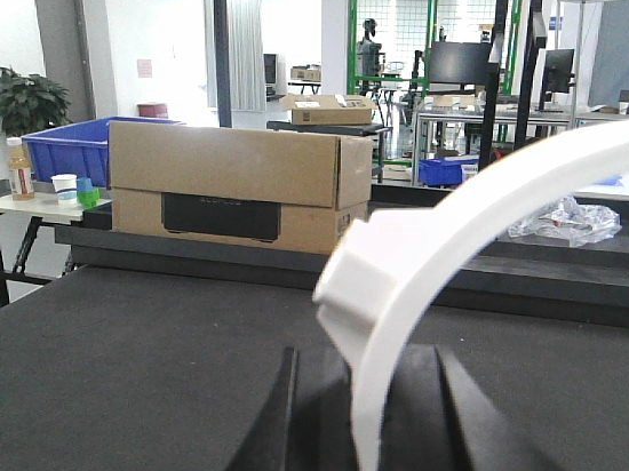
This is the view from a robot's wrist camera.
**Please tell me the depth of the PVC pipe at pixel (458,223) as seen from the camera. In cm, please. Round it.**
about 9 cm

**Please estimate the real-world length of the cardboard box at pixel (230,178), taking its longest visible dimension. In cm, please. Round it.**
about 50 cm

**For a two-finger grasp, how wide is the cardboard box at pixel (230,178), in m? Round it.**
about 0.22 m

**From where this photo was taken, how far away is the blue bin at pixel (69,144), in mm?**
about 1704 mm

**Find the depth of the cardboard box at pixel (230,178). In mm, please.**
about 1038 mm

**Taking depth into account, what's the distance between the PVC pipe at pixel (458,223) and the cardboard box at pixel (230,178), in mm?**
about 989 mm

